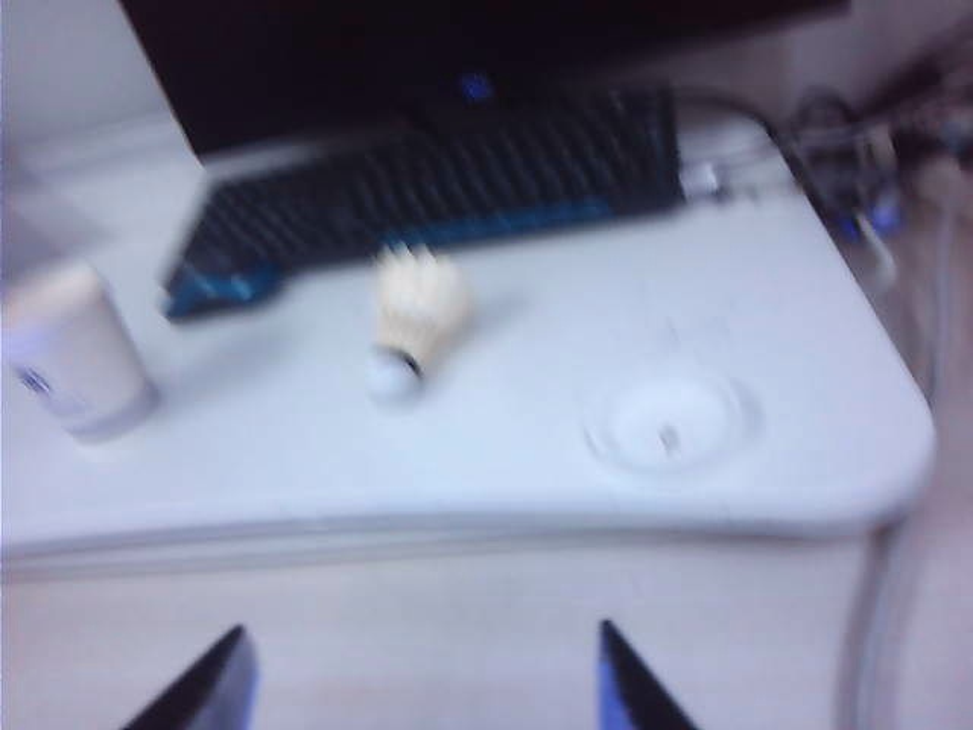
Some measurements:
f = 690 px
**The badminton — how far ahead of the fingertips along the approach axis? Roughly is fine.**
29 cm

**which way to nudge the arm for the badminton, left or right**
left

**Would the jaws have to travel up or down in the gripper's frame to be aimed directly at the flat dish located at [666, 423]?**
down

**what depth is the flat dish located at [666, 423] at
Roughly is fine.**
32 cm

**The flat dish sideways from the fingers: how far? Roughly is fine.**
right 8 cm

